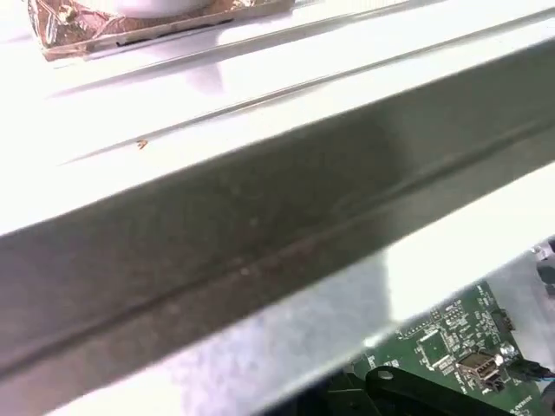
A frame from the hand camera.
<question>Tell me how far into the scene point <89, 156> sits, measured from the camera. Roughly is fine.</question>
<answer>19 cm</answer>
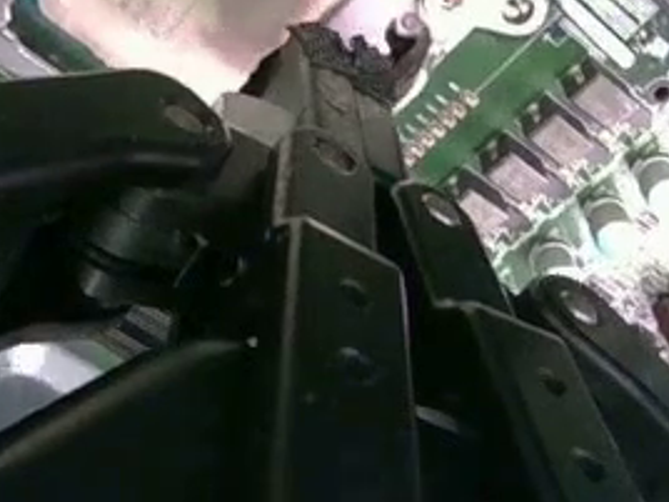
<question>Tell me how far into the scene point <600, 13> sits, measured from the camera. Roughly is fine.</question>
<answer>17 cm</answer>
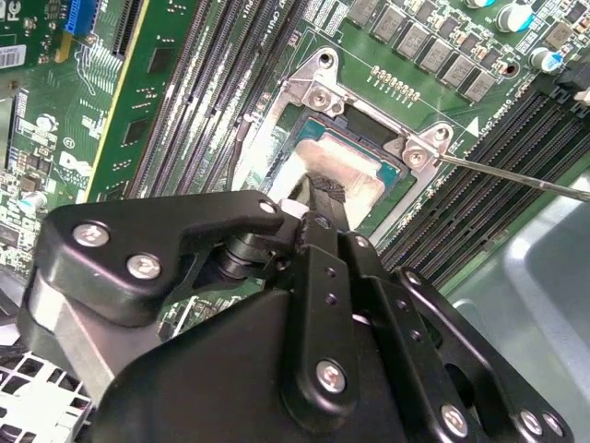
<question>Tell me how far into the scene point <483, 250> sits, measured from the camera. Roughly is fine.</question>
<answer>18 cm</answer>
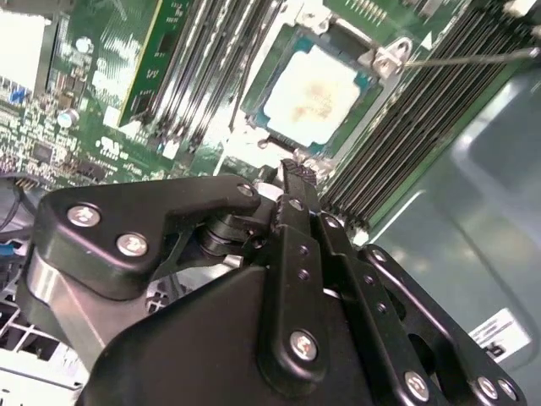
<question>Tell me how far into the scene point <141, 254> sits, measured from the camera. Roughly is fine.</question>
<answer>7 cm</answer>
